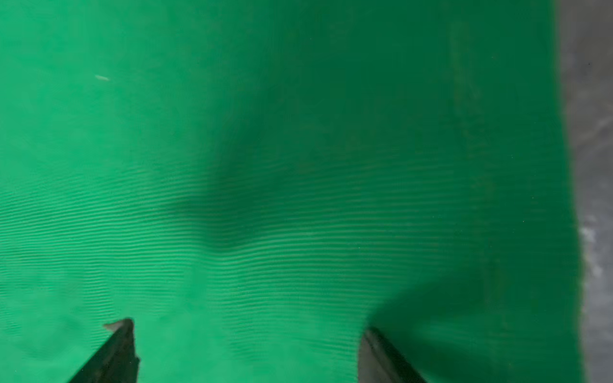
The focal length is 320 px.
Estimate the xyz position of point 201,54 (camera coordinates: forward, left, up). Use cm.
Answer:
(8.4, 2.9, 3.6)

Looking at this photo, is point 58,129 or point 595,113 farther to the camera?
point 58,129

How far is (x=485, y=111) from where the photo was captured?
77 mm

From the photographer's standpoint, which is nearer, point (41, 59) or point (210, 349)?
point (41, 59)

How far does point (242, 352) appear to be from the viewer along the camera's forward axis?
12.8 centimetres

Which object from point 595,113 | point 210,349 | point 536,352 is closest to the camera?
point 595,113

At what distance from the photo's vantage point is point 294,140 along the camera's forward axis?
90mm

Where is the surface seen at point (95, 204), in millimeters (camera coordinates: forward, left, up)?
(115, 82, -5)

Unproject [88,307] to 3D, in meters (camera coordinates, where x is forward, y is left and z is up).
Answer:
(0.140, 0.100, -0.050)

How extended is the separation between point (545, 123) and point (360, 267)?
2.12 inches

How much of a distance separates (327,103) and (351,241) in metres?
0.037

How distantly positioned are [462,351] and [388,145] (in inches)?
2.28

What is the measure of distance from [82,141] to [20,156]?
0.116ft

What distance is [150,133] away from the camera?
98 mm

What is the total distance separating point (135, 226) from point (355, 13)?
0.101 metres

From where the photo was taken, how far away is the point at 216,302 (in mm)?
122

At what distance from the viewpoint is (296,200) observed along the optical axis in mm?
97

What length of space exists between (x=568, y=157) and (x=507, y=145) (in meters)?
0.011

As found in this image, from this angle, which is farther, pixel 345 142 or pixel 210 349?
pixel 210 349

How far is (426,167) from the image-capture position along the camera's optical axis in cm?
8.5

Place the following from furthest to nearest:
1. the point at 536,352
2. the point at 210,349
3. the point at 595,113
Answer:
the point at 210,349, the point at 536,352, the point at 595,113

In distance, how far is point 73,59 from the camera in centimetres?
9.0

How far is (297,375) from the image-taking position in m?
0.123
